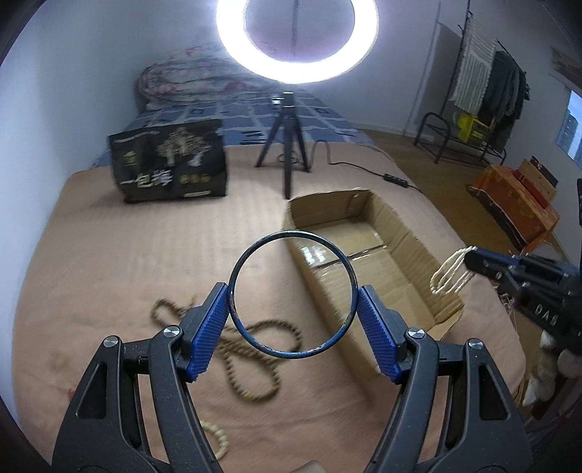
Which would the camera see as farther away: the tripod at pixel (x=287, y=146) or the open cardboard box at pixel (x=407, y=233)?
The tripod.
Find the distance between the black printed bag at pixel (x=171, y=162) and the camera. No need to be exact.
355 mm.
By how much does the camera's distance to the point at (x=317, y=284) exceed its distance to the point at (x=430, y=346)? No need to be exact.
186 mm.
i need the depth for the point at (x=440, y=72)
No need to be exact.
1446 mm.
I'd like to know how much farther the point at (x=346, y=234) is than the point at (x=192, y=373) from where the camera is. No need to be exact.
311 mm.
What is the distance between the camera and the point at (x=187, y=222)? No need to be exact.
361 mm.
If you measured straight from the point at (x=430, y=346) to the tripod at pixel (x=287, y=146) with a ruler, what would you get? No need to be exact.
401 mm.
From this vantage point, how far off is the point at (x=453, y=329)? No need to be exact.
263 mm.
